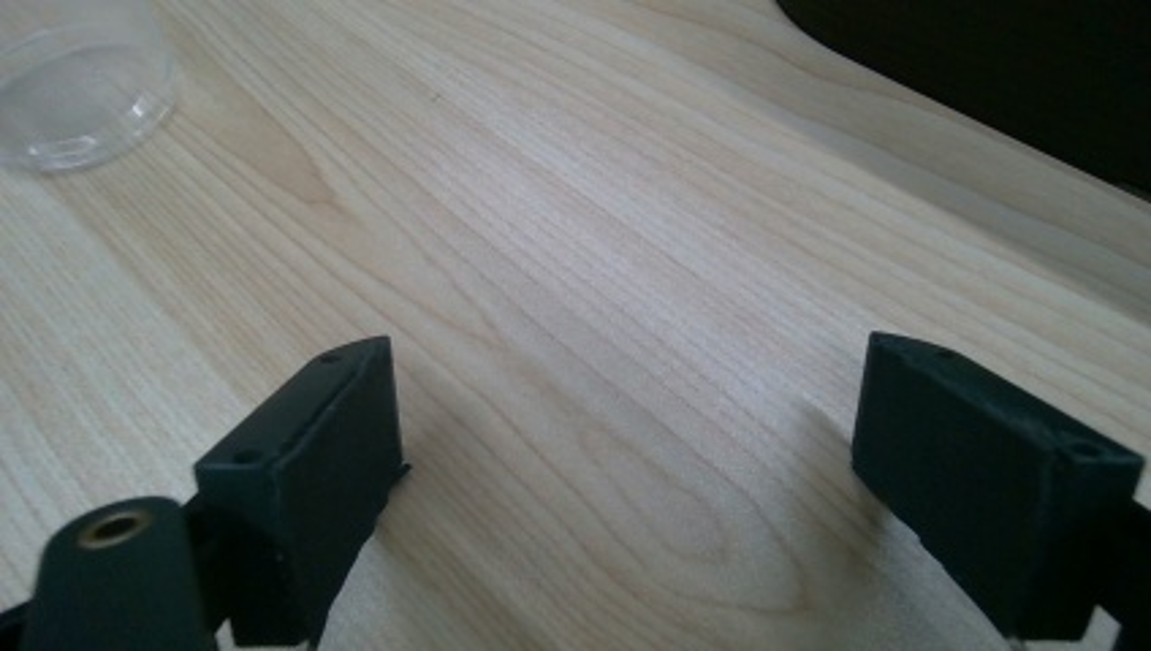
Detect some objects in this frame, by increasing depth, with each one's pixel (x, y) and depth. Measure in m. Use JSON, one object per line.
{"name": "black object", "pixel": [1032, 511], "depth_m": 0.068}
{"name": "black object", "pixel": [1070, 82], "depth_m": 0.122}
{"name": "clear plastic cup", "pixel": [82, 82], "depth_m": 0.147}

